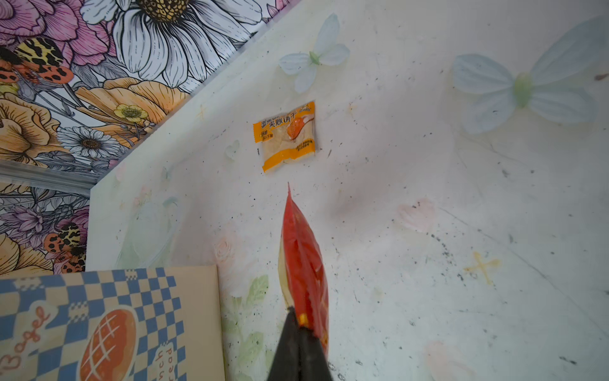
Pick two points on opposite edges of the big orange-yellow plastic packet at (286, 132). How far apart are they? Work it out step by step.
True size ≈ 7.0 cm
Endpoints: (280, 114), (297, 159)
Apparent size = √((297 - 280)² + (159 - 114)²) = 48 px
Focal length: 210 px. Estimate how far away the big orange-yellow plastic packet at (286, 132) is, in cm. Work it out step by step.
Depth = focal length × true size / apparent size = 210 × 7.0 / 48 = 30.6 cm
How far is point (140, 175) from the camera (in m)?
0.523
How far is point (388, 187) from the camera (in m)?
0.238
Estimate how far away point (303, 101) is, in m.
0.316
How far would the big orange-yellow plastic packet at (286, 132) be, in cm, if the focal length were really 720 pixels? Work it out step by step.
Depth = focal length × true size / apparent size = 720 × 7.0 / 48 = 105.0 cm
